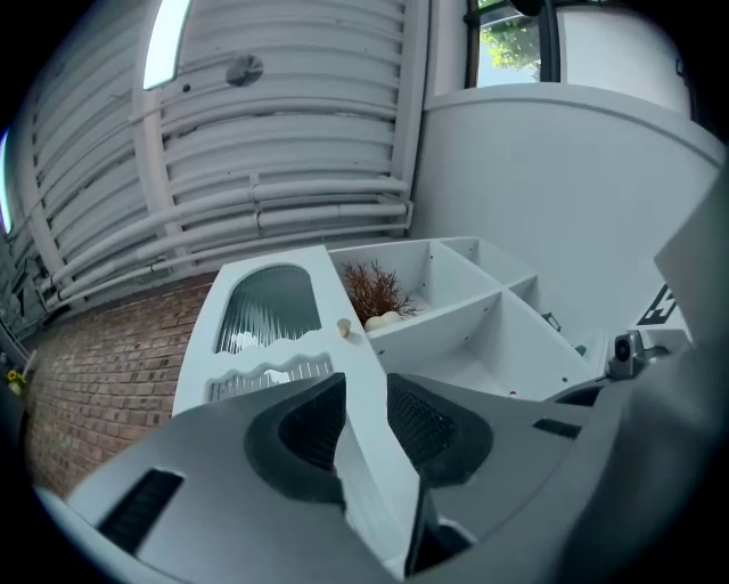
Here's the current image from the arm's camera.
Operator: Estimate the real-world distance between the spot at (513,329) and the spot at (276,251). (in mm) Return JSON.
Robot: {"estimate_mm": 1284}
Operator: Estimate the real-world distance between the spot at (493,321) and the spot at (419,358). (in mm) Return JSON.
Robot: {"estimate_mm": 240}
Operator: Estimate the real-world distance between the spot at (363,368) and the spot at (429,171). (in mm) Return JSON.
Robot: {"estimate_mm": 1390}
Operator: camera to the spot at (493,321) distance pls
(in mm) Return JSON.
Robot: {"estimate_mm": 418}
